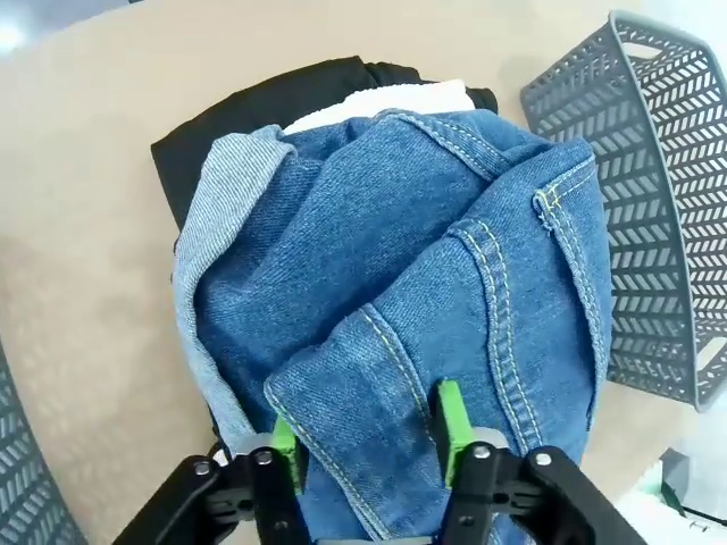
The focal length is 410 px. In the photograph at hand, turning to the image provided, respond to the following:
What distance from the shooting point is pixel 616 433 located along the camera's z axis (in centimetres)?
34.9

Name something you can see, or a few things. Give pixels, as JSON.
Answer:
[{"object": "basket wall", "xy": [670, 170]}]

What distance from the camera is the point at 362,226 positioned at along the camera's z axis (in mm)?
129

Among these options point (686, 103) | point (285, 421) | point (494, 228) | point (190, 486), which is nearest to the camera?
point (190, 486)

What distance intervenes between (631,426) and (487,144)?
389mm

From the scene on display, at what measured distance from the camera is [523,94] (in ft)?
1.045

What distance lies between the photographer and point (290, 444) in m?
0.106

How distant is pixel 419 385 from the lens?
4.86 inches

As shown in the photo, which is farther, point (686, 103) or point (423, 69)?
point (686, 103)

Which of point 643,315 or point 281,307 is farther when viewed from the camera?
point 643,315

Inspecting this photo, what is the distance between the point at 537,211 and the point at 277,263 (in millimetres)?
94

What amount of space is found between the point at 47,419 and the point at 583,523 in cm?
30.0

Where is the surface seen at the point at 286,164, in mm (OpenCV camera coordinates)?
(-23, -35, 125)

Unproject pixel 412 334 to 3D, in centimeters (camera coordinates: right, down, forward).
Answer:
(1.6, 1.8, 12.4)

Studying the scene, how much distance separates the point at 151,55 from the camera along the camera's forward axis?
0.779 feet

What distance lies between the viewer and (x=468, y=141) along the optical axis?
13.9 centimetres

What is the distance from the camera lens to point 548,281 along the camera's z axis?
0.479ft

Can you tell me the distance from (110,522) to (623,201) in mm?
435
